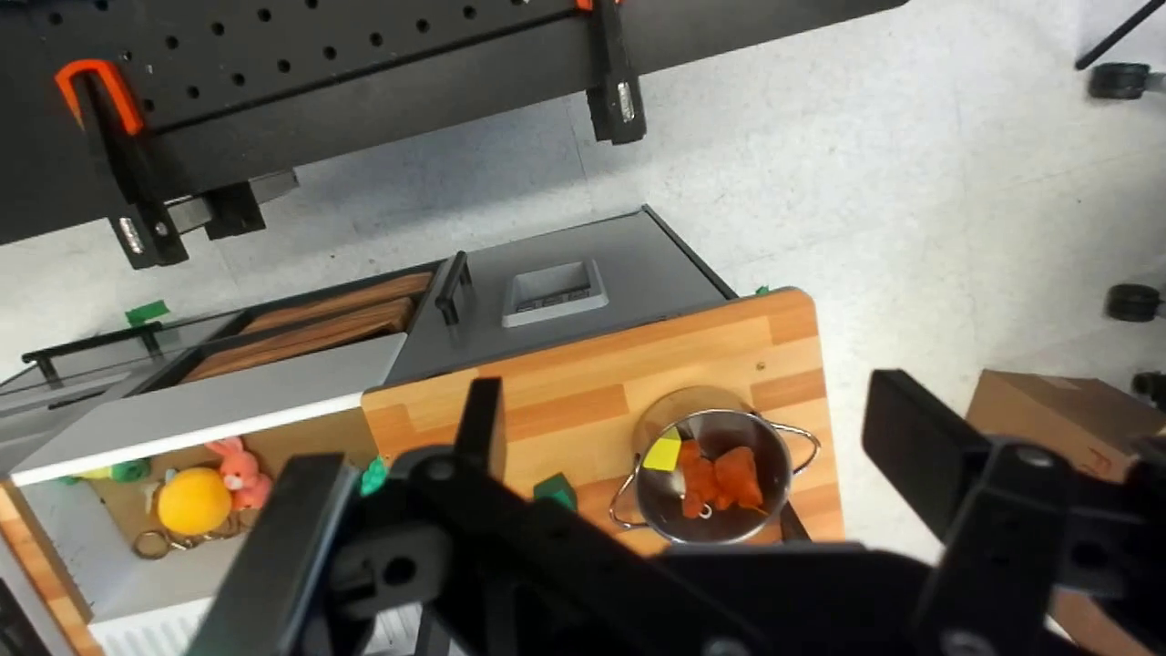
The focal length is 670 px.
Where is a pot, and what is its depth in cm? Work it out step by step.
Pixel: (714, 420)
Endpoints: (632, 437), (779, 511)
Apparent size = √((779 - 632)² + (511 - 437)²) = 165 px
Physical size ≈ 14.0 cm
Depth = focal length × physical size / apparent size = 670 × 14.0 / 165 = 56.8 cm
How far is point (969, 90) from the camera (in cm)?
100.3
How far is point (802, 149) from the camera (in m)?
1.024
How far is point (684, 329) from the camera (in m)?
0.569
